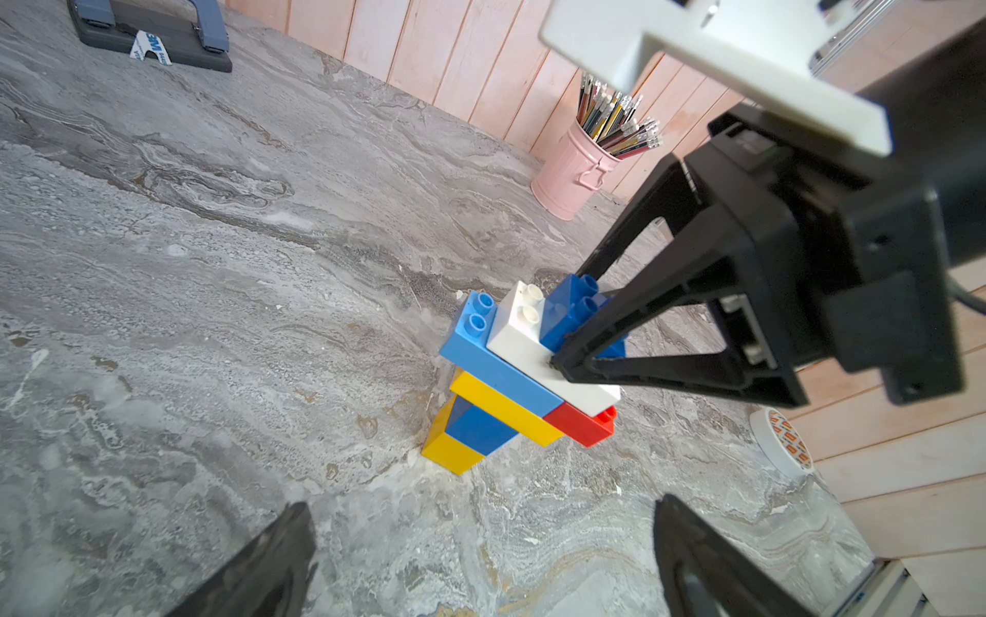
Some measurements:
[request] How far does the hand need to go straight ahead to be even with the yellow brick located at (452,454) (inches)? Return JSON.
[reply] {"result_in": 3.8}
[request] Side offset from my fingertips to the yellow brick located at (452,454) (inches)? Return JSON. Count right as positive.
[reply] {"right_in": -0.8}
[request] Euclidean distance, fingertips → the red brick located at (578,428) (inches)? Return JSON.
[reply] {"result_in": 3.1}
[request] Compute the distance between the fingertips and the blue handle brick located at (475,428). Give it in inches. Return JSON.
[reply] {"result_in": 3.9}
